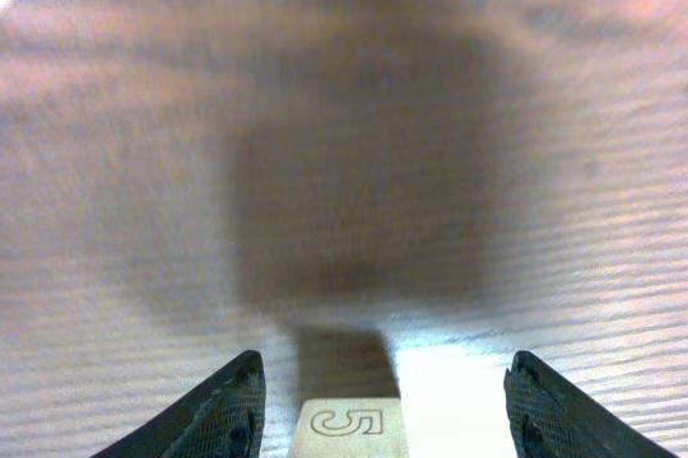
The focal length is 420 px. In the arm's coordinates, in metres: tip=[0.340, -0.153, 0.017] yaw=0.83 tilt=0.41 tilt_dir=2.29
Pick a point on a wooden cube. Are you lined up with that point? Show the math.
Wooden cube: at (348, 426)
Spot straight below the gripper: (374, 336)
Gap right in the image ~ -0.007 m
Gap up in the image ~ -0.020 m
Image right, in the arm's axes = (cos(yaw), sin(yaw)) = (cos(0.83), sin(0.83)) = (0.675, 0.738)
Image up, in the arm's axes = (-sin(yaw), cos(yaw)) = (-0.738, 0.675)
Move = gap right * image right + gap up * image up = -0.007 * (0.675, 0.738) + (-0.020) * (-0.738, 0.675) = (0.010, -0.019) m
New position = tip + move = (0.340, -0.153) + (0.010, -0.019) = (0.350, -0.172) m
Distance to move = sqrt(0.010**2 + (-0.019)**2) = 0.021 m
Lined up (within 0.02 m)? 0.021 >= 0.02, so no
